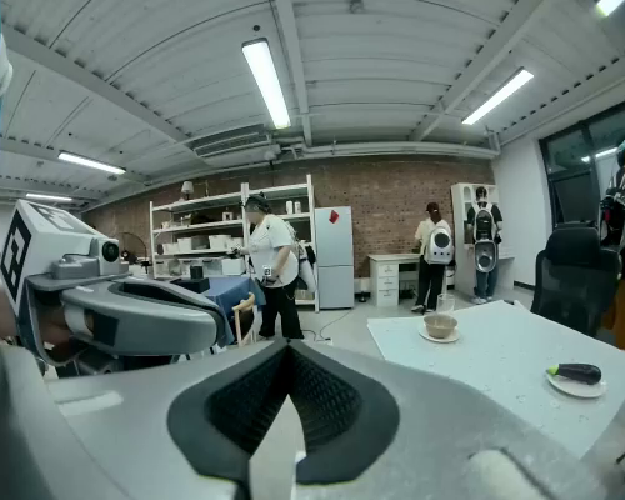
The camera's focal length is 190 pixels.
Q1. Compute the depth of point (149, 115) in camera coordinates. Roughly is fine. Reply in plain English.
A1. In camera coordinates, point (149, 115) has a depth of 151 cm.

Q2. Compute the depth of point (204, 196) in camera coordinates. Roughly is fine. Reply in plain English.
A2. In camera coordinates, point (204, 196) has a depth of 328 cm.

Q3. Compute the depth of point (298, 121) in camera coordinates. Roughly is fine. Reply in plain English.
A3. In camera coordinates, point (298, 121) has a depth of 252 cm.

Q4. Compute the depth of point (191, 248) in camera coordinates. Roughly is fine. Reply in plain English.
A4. In camera coordinates, point (191, 248) has a depth of 269 cm.

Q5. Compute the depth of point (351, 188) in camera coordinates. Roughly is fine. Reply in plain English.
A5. In camera coordinates, point (351, 188) has a depth of 319 cm.

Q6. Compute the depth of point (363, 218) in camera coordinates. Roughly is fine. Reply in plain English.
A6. In camera coordinates, point (363, 218) has a depth of 321 cm.

